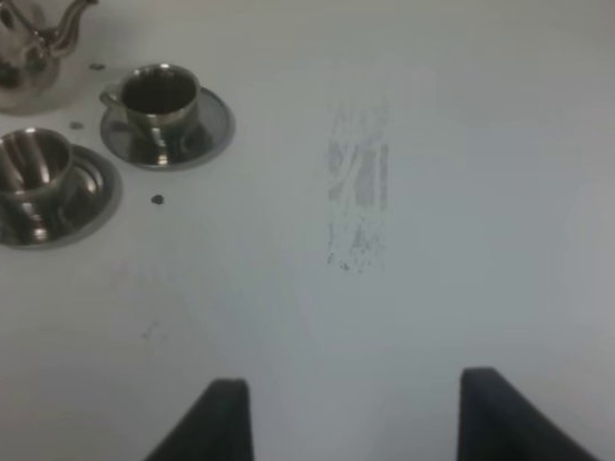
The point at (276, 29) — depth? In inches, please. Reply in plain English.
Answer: The z-distance from the camera to the point at (276, 29) is 23.7 inches.
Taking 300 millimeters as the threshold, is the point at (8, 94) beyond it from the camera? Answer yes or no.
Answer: yes
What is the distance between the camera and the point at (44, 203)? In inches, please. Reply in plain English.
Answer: The point at (44, 203) is at a depth of 16.9 inches.
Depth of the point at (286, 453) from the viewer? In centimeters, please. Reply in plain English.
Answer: The camera sees the point at (286, 453) at a depth of 35.5 centimeters.
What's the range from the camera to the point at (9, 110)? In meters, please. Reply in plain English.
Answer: The depth of the point at (9, 110) is 0.523 meters.
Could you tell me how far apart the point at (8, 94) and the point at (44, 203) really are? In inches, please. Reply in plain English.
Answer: Between the point at (8, 94) and the point at (44, 203), the distance is 4.7 inches.
